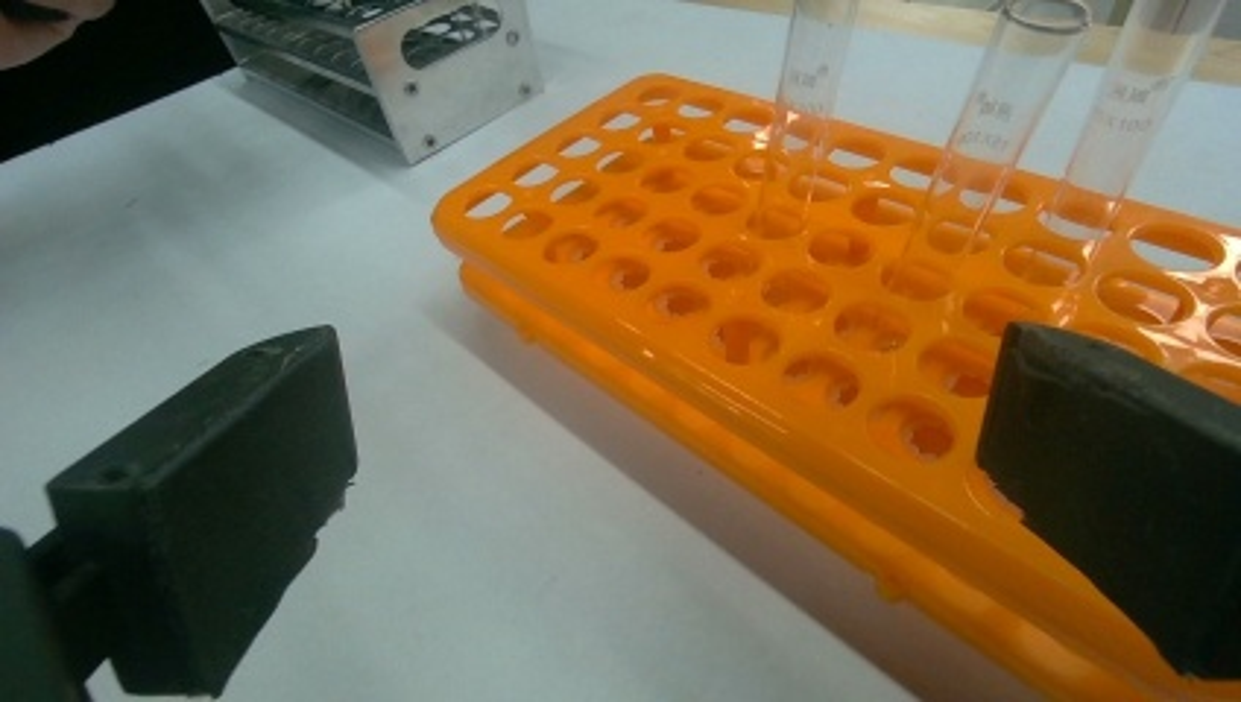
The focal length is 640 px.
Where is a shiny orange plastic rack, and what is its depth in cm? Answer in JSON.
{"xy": [812, 372], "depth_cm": 15.6}
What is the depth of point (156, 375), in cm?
26.2
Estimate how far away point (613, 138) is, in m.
0.242
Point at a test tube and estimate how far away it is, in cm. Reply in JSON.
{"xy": [1160, 71], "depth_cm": 13.1}
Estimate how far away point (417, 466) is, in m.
0.211
